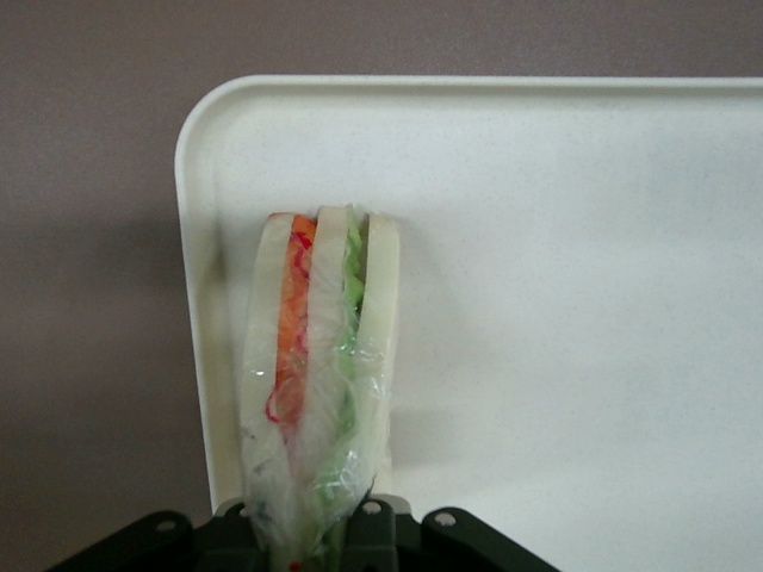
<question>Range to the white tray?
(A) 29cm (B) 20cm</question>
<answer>B</answer>
